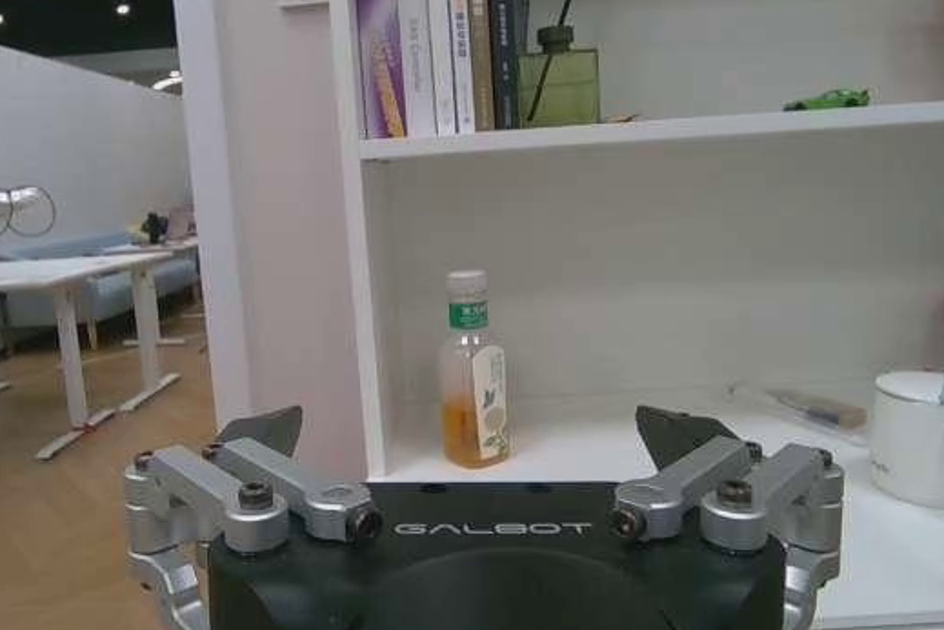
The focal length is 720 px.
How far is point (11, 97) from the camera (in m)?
4.793
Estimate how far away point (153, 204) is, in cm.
636.8
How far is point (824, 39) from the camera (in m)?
0.898
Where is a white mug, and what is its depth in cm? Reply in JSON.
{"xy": [930, 417], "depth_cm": 59.4}
